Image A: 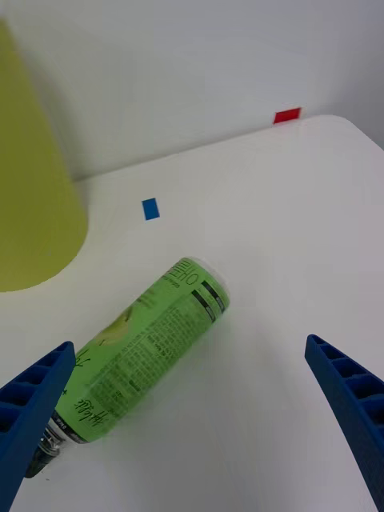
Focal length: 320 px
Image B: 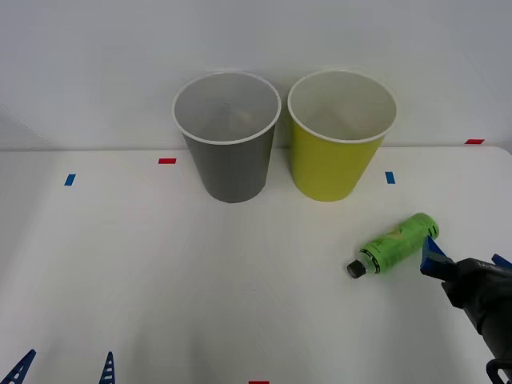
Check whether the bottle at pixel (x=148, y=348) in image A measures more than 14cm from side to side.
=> Nope.
